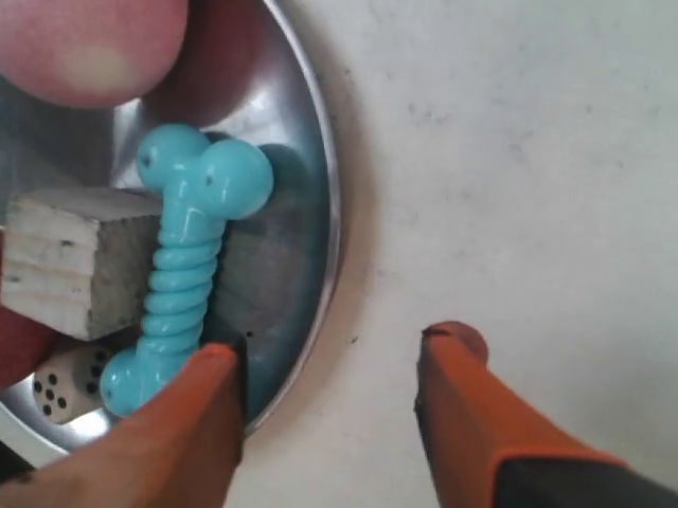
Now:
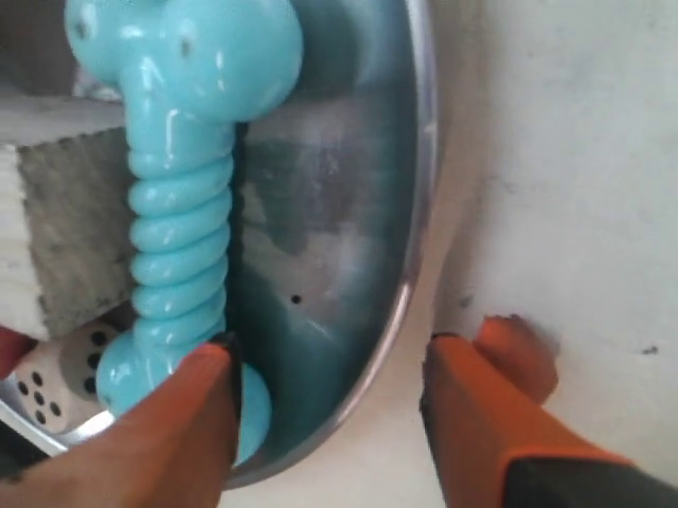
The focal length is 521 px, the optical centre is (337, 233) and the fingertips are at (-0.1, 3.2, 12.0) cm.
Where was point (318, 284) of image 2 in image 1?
[264, 324]
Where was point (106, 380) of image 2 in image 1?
[108, 381]
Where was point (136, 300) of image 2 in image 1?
[143, 322]
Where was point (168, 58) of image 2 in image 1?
[196, 182]
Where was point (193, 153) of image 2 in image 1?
[199, 234]
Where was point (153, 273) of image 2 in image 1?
[160, 305]
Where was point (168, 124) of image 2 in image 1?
[188, 216]
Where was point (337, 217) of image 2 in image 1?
[280, 281]
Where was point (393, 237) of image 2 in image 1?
[312, 295]
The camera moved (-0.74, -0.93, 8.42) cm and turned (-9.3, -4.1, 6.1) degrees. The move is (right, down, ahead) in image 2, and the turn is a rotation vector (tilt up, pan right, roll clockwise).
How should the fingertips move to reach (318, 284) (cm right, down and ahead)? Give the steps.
Match in image 1: (264, 324)
Lens distortion: small
With the camera's turn undone = (264, 324) rotated by (9.3, 4.1, -6.1) degrees = (308, 243)
Shift in y = 243 − 284 = -41 px
Pixels from centre = 243 − 233 = 10 px
Depth = (focal length × move down − pixels from centre × move ahead) ÷ shift = (521 × (-0.93) − 10 × 8.42) ÷ (-41) = (-484.53 − 84.2) ÷ (-41) = -568.73 ÷ (-41) = 13.9 cm
Right of the camera = (x − centre x) × depth ÷ focal length = (318 − 337) × 13.9 ÷ 521 = -0.5 cm
Down from the camera = (y − centre y) × depth ÷ focal length = (284 − 233) × 13.9 ÷ 521 = 1.4 cm
Offset = (right, down, depth) − fingertips = (-0.5, 1.4, 13.9) − (-0.1, 3.2, 12.0) = (-0.4, -1.8, 1.9) cm
Between the fingers? no
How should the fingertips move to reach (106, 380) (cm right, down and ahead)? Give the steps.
Match in image 1: (108, 381)
Lens distortion: small
With the camera's turn undone = (108, 381) rotated by (9.3, 4.1, -6.1) degrees = (170, 310)
Shift in y = 310 − 380 = -70 px
Pixels from centre = 310 − 233 = 77 px
Depth = (focal length × move down − pixels from centre × move ahead) ÷ shift = (521 × (-0.93) − 77 × 8.42) ÷ (-70) = (-484.53 − 648.34) ÷ (-70) = -1132.87 ÷ (-70) = 16.2 cm
Right of the camera = (x − centre x) × depth ÷ focal length = (106 − 337) × 16.2 ÷ 521 = -7.2 cm
Down from the camera = (y − centre y) × depth ÷ focal length = (380 − 233) × 16.2 ÷ 521 = 4.6 cm
Offset = (right, down, depth) − fingertips = (-7.2, 4.6, 16.2) − (-0.1, 3.2, 12.0) = (-7.1, 1.4, 4.2) cm
Between the fingers? no
